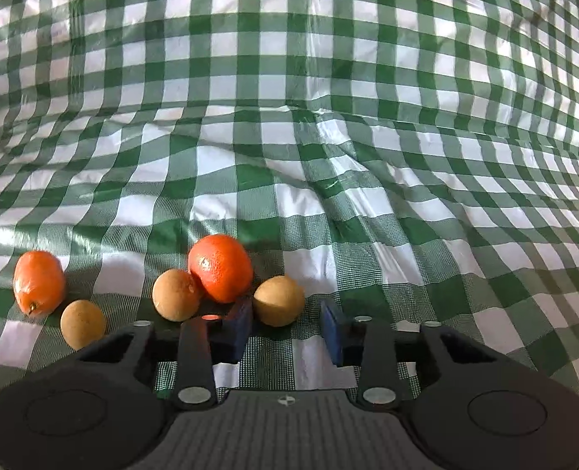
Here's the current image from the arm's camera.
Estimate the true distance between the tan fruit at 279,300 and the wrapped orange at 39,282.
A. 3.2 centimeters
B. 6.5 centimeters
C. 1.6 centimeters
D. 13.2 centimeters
D
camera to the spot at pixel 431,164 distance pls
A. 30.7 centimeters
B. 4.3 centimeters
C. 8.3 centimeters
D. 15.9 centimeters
A
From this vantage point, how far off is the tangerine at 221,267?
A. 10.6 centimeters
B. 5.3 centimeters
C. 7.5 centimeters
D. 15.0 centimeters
D
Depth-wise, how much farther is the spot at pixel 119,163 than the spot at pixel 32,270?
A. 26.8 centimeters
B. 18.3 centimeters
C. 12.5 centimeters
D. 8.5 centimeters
C
